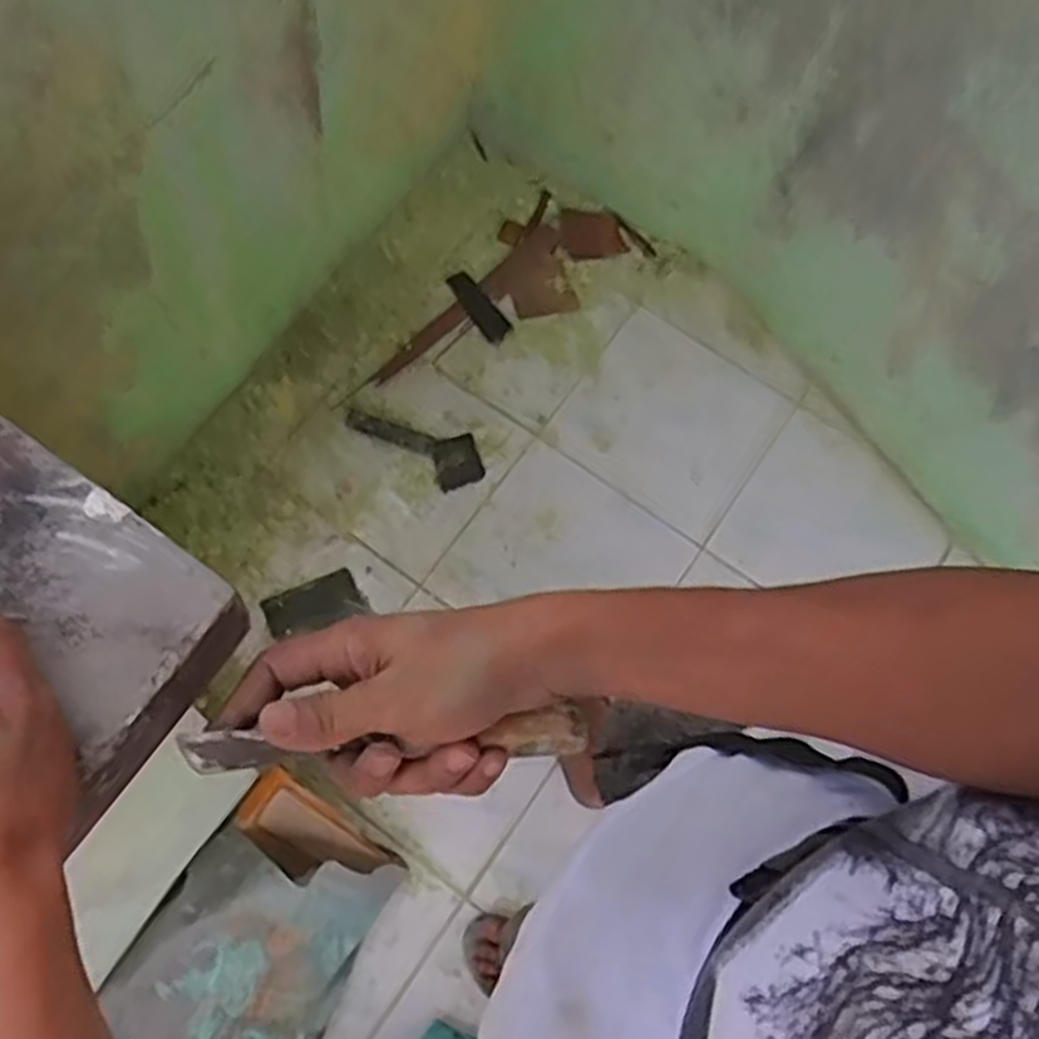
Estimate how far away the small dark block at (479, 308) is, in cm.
151.7
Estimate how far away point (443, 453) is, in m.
1.413
